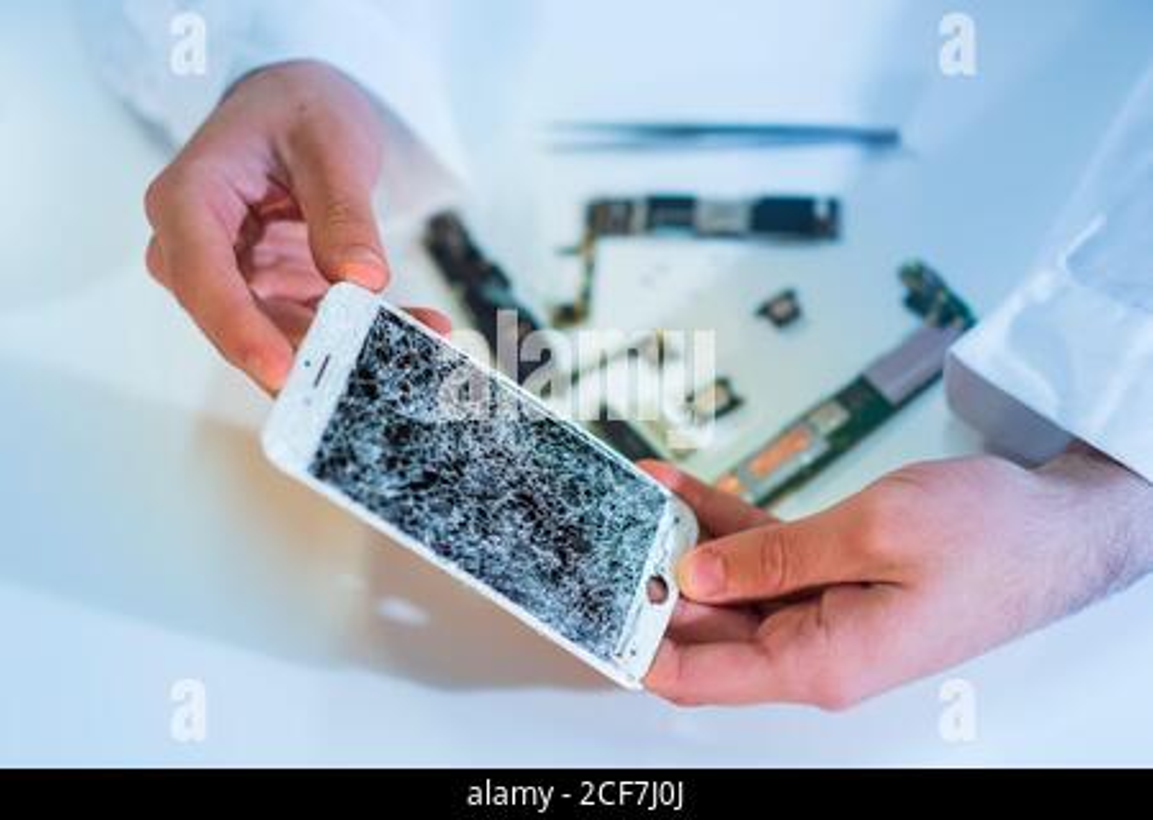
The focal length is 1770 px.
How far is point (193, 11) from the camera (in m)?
0.64
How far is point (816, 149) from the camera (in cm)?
68.3
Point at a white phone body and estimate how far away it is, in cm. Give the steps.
Pixel: (318, 408)
Edges: (298, 357), (667, 623)
Apparent span = sqrt((667 - 298)^2 + (623 - 357)^2) = 455 px
Actual span ≈ 12.7 cm
Depth = focal length * actual span / apparent span = 1770 * 12.7 / 455 = 49.4 cm
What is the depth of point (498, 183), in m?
0.67
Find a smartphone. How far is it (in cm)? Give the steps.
Pixel: (480, 480)
Edges: (301, 352), (670, 613)
Apparent span = sqrt((670 - 301)^2 + (613 - 352)^2) = 452 px
Actual span ≈ 13.3 cm
Depth = focal length * actual span / apparent span = 1770 * 13.3 / 452 = 52.1 cm
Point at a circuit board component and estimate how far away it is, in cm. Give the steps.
Pixel: (695, 226)
Edges: (577, 249), (839, 201)
Apparent span = sqrt((839 - 577)^2 + (249 - 201)^2) = 266 px
Actual span ≈ 9.9 cm
Depth = focal length * actual span / apparent span = 1770 * 9.9 / 266 = 65.9 cm
